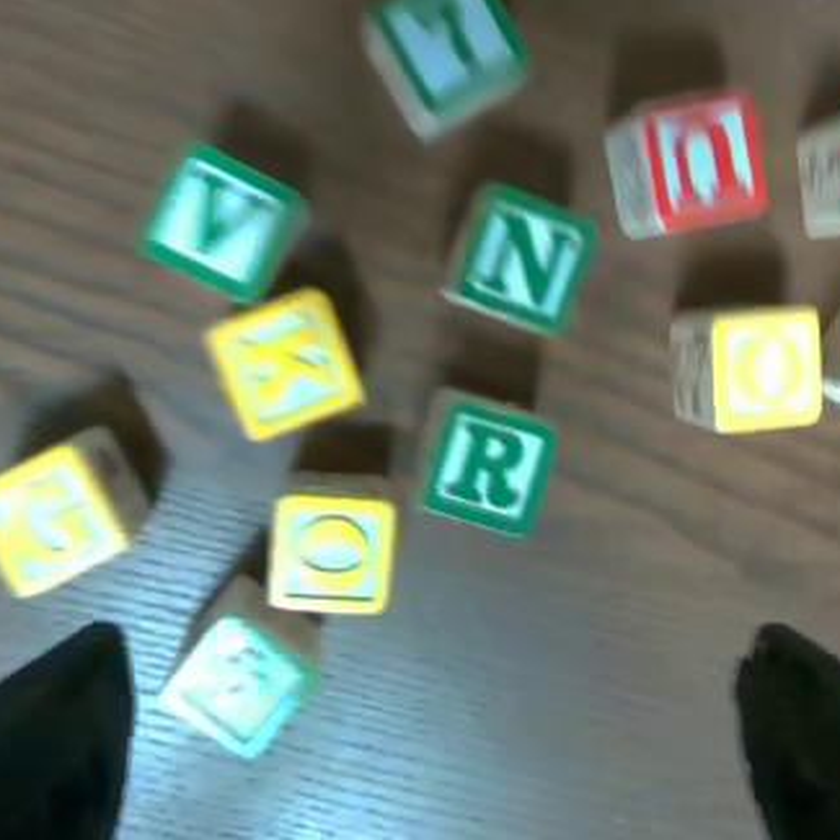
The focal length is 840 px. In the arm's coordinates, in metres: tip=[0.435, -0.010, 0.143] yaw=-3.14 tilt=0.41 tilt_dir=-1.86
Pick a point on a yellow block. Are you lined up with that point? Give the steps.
Yellow block: at (334, 531)
Where the gripper would land: (362, 459)
Offset right in the image: about -0.008 m
Offset up in the image: about -0.014 m
Image right, in the arm's axes = (cos(yaw), sin(yaw)) = (cos(-3.14), sin(-3.14)) = (-1.000, -0.002)
Image up, in the arm's axes = (-sin(yaw), cos(yaw)) = (0.002, -1.000)
Move = offset right * image right + offset up * image up = -0.008 * (-1.000, -0.002) + (-0.014) * (0.002, -1.000) = (0.008, 0.014) m
New position = tip + move = (0.435, -0.010) + (0.008, 0.014) = (0.443, 0.004) m
Distance to move = sqrt(0.008^2 + 0.014^2) = 0.016 m
Lined up (within 0.02 m)? 0.016 < 0.02, so yes
